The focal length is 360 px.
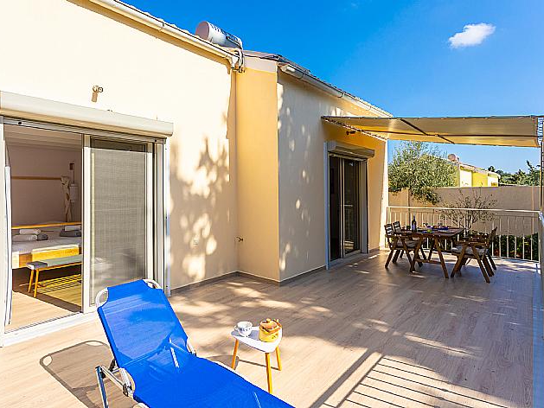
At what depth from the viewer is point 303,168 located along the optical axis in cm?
742

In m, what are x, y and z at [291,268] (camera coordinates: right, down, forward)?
(0.39, 1.26, 7.01)

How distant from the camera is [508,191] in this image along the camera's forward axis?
44.9 ft

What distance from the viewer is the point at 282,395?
3.08 m

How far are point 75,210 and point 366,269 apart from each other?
8.01 m

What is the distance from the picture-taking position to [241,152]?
7.23 meters

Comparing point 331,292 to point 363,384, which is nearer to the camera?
point 363,384

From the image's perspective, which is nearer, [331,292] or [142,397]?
[142,397]

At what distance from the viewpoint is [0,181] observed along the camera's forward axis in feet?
13.3

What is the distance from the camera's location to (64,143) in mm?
8147

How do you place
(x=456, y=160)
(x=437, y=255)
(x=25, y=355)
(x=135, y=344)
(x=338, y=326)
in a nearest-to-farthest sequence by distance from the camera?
(x=135, y=344) → (x=25, y=355) → (x=338, y=326) → (x=437, y=255) → (x=456, y=160)

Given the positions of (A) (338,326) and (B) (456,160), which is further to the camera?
(B) (456,160)

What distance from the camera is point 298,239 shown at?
23.7 ft

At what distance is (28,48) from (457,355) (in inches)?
241

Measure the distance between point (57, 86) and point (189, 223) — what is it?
2.87m

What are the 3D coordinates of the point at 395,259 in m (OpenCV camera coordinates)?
(2.95, 1.33, 8.62)

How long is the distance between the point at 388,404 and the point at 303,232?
4.54 meters

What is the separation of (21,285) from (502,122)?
9.04m

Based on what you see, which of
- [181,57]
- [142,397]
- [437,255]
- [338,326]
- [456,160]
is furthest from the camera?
[456,160]

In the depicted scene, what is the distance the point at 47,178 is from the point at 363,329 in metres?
9.27

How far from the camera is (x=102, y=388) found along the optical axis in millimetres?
2785

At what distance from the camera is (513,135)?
7114 millimetres

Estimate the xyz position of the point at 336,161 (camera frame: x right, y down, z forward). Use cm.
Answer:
(158, -106, 889)
